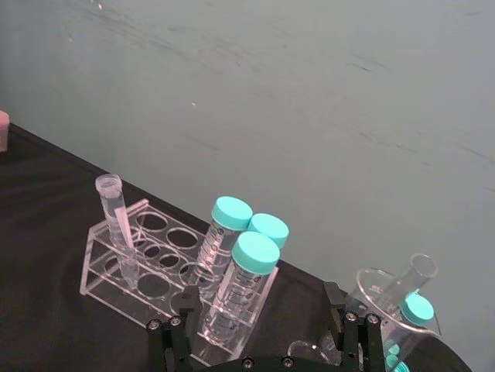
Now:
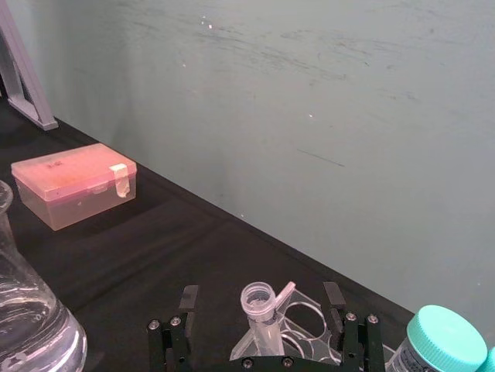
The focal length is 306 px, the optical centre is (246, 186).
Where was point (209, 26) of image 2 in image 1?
[99, 6]
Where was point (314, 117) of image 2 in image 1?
[195, 105]
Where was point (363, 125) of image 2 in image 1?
[234, 116]
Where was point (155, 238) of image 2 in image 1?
[26, 183]
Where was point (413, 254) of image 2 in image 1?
hidden
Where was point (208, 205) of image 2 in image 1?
[85, 163]
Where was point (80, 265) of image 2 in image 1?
out of view
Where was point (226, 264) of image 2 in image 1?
[97, 206]
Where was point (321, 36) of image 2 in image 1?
[203, 35]
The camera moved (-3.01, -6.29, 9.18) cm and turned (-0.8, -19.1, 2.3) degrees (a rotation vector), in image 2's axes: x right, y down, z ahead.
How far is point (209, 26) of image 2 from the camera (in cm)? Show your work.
In image 1: (99, 6)
Lens distortion: small
With the camera's turn undone = (99, 6) rotated by (0.8, 19.1, -2.3) degrees = (204, 22)
Shift in x = 204 - 209 = -5 px, too small to triangulate
Depth: about 74.3 cm
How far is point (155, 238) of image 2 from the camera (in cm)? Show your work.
In image 1: (26, 183)
Lens distortion: small
With the camera's turn undone = (26, 183) rotated by (0.8, 19.1, -2.3) degrees = (155, 185)
Shift in y = 185 - 238 = -53 px
Pixels from centre = 185 - 186 = -1 px
Depth = (focal length * move down - pixels from centre * move ahead) / shift = (306 * (-6.29) - (-1) * 9.18) / (-53) = (-1924.74 - (-9.18)) / (-53) = -1915.56 / (-53) = 36.1 cm
